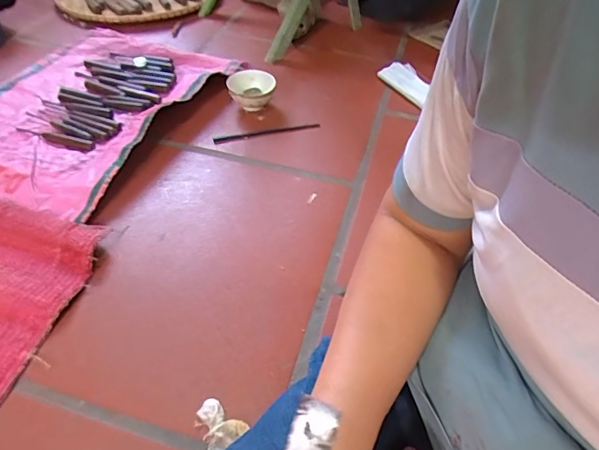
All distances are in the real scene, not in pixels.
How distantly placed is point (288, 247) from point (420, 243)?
41.8 centimetres

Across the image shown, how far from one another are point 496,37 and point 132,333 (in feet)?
1.874

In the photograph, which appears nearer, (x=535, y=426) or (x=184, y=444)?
(x=535, y=426)

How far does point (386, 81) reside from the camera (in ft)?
3.469

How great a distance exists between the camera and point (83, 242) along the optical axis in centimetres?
67.9

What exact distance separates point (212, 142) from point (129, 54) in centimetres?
40.8

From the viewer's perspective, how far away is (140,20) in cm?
119.0

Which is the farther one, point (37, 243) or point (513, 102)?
point (37, 243)

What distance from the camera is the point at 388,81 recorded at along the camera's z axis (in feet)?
3.448

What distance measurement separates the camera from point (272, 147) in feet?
3.010

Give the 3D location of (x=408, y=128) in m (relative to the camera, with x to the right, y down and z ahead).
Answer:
(0.238, -0.209, 0.959)

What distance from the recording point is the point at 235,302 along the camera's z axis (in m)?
0.648

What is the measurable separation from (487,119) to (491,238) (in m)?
0.063

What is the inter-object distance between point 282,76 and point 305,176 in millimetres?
346

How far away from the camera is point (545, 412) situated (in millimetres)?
264

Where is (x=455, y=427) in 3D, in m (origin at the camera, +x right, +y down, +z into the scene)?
(0.104, 0.135, 0.294)

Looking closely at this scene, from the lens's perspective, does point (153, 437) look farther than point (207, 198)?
No

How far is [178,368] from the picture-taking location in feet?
1.911

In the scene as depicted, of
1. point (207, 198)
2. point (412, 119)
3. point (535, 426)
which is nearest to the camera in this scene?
point (535, 426)

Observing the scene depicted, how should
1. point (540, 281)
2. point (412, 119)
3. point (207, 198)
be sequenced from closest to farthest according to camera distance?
point (540, 281) → point (207, 198) → point (412, 119)

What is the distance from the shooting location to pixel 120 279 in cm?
67.4

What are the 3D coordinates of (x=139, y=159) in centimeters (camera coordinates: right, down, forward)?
(-29.6, -12.1, 81.6)

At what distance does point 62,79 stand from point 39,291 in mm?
587
